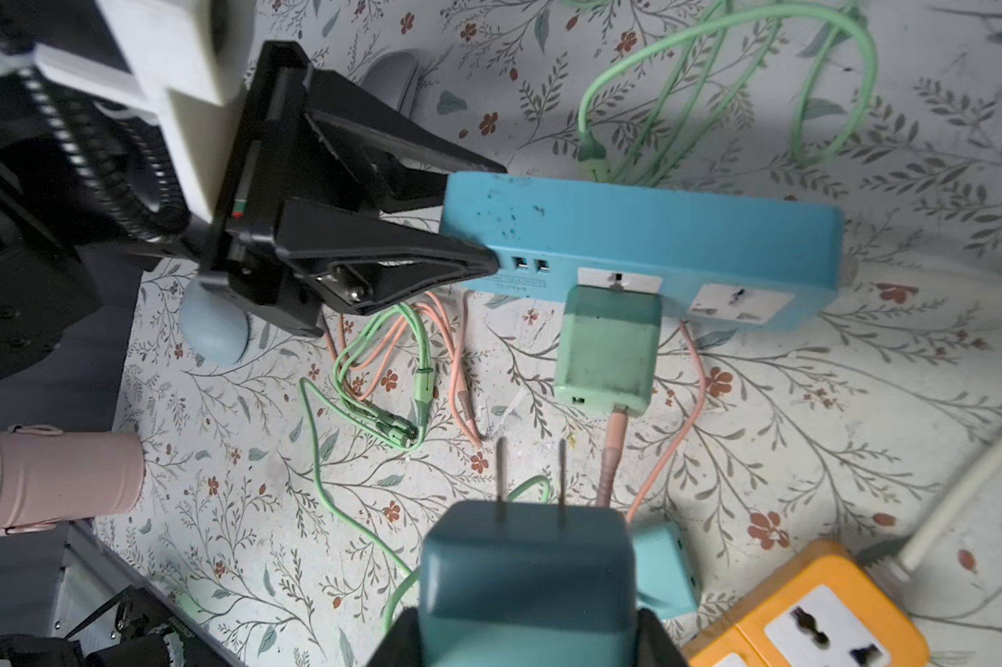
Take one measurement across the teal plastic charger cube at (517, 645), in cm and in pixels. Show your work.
True span ≈ 3.7 cm
Opposite edges: (421, 641), (633, 650)
Apparent span = √((633 - 421)² + (650 - 641)²) = 212 px
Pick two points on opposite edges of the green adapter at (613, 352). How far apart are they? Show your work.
True span ≈ 3.7 cm
Opposite edges: (558, 346), (656, 358)
Apparent span = √((656 - 558)² + (358 - 346)²) = 99 px
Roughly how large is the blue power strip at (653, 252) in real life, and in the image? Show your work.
True span ≈ 14.5 cm
Opposite edges: (440, 231), (845, 272)
Apparent span = √((845 - 440)² + (272 - 231)²) = 407 px
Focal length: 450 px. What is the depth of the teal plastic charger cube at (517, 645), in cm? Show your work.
Depth = focal length × true span / apparent span = 450 × 3.7 / 212 = 7.9 cm
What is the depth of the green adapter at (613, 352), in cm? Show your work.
Depth = focal length × true span / apparent span = 450 × 3.7 / 99 = 16.8 cm
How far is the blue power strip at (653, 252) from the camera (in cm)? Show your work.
Depth = focal length × true span / apparent span = 450 × 14.5 / 407 = 16.0 cm
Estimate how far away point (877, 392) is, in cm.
21.5
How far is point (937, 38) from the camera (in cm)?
21.7
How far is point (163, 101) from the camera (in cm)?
11.5
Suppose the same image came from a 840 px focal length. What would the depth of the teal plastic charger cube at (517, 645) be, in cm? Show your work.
Depth = focal length × true span / apparent span = 840 × 3.7 / 212 = 14.7 cm
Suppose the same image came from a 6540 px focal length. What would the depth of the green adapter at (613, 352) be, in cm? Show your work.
Depth = focal length × true span / apparent span = 6540 × 3.7 / 99 = 244.4 cm
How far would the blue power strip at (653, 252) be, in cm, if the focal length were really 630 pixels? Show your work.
Depth = focal length × true span / apparent span = 630 × 14.5 / 407 = 22.4 cm
